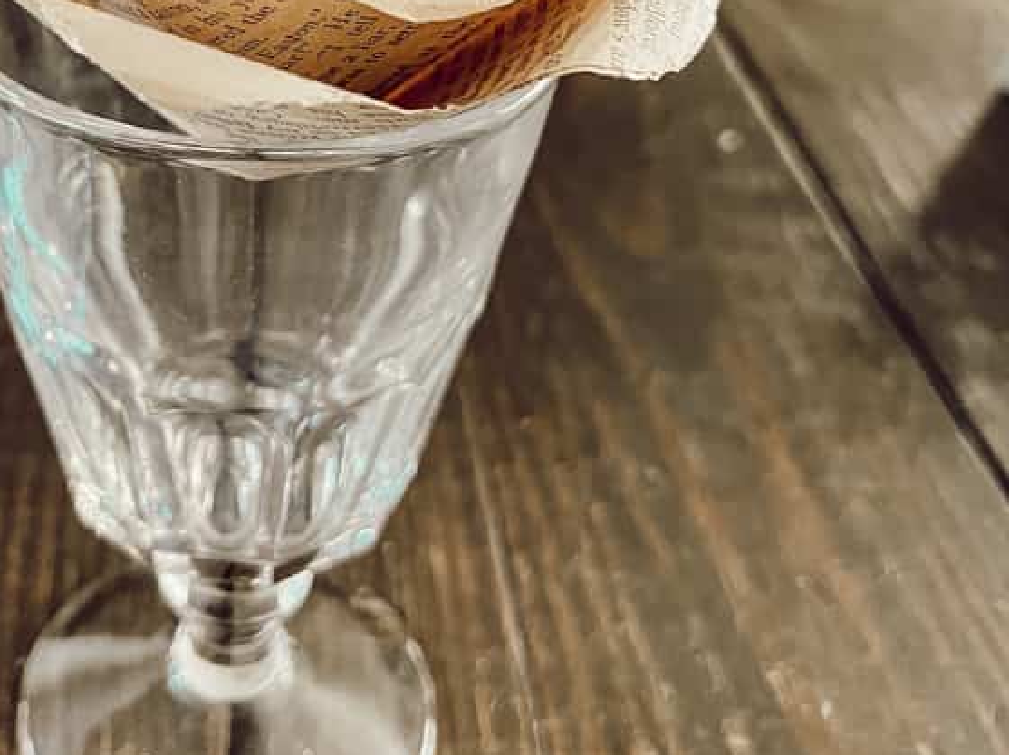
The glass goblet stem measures 2 centimetres across.
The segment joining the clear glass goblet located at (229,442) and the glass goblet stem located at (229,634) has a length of 5 centimetres.
